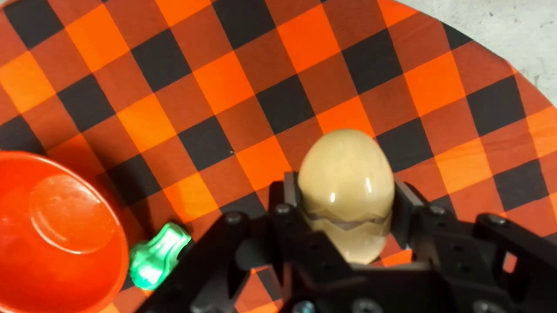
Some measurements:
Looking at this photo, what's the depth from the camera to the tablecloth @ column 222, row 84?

Maybe 283 millimetres.

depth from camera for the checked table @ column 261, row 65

278 millimetres or so.

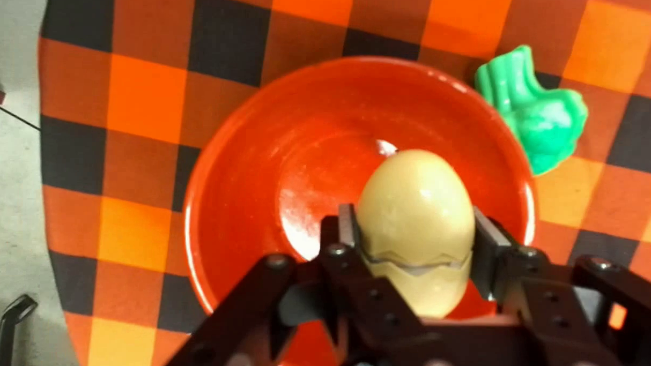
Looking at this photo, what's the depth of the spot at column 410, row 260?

Maybe 135 millimetres.

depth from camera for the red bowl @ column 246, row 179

210 millimetres or so.

